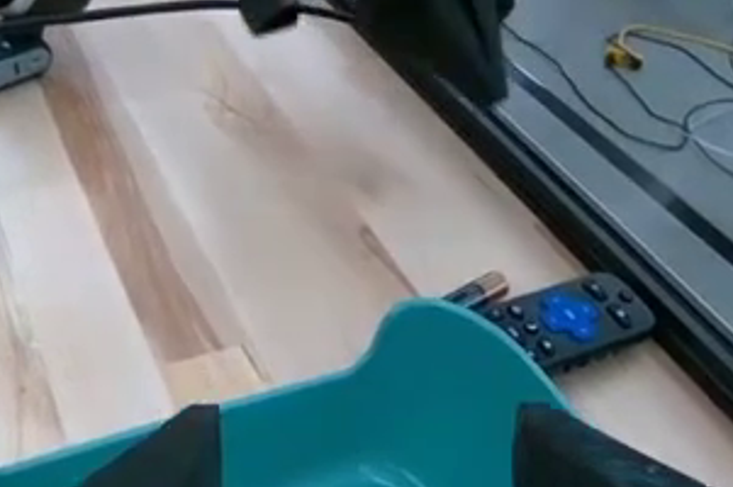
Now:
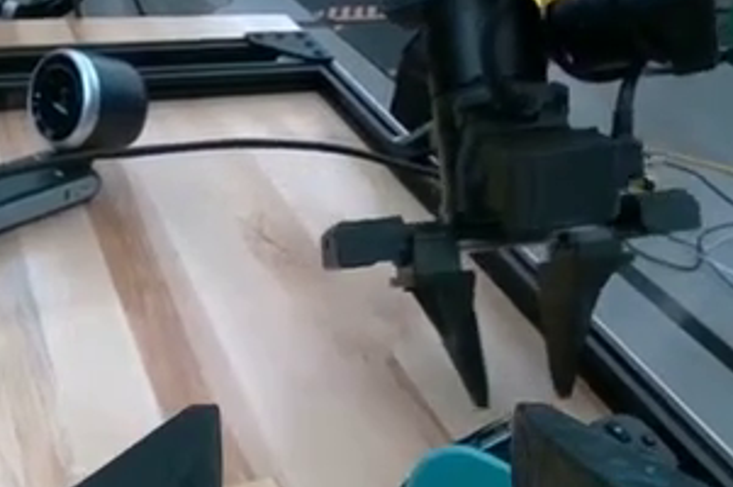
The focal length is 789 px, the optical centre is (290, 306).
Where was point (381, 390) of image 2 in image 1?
[351, 257]
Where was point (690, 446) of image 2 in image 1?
[672, 307]
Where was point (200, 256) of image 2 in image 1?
[161, 128]
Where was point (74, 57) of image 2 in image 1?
out of view
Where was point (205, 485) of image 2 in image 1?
on the gripper
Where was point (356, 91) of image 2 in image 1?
out of view
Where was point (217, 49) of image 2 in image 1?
out of view
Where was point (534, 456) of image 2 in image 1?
on the gripper
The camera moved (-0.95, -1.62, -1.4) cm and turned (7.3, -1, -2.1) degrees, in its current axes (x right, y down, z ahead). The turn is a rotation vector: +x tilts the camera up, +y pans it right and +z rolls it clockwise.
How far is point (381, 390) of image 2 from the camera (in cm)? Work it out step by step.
Same point in image 1: (351, 257)
Lens distortion: small
With the camera's turn undone = (351, 257) rotated by (-7.3, 1, 2.1) degrees = (365, 360)
Shift in y = 360 − 390 = -30 px
Pixels from centre = 360 − 306 = 54 px
Depth = (focal length × move down − pixels from centre × move ahead) ÷ shift = (789 × (-1.62) − 54 × (-1.4)) ÷ (-30) = (-1278.18 − (-75.6)) ÷ (-30) = -1202.58 ÷ (-30) = 40.1 cm
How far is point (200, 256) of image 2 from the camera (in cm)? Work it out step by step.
Same point in image 1: (161, 128)
Lens distortion: small
With the camera's turn undone = (161, 128) rotated by (-7.3, 1, 2.1) degrees = (182, 227)
Shift in y = 227 − 256 = -29 px
Pixels from centre = 227 − 306 = -79 px
Depth = (focal length × move down − pixels from centre × move ahead) ÷ shift = (789 × (-1.62) − (-79) × (-1.4)) ÷ (-29) = (-1278.18 − 110.6) ÷ (-29) = -1388.78 ÷ (-29) = 47.9 cm
